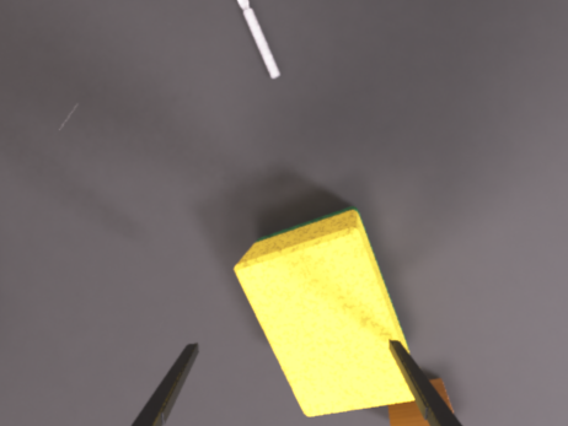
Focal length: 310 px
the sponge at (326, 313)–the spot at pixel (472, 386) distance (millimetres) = 107
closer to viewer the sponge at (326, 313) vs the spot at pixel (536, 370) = sponge at (326, 313)
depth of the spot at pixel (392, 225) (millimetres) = 152
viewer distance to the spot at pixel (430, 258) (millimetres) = 152
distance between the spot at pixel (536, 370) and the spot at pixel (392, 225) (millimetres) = 109
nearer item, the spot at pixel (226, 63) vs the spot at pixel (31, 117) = spot at pixel (226, 63)
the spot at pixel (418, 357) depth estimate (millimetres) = 168
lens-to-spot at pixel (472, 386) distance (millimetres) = 166
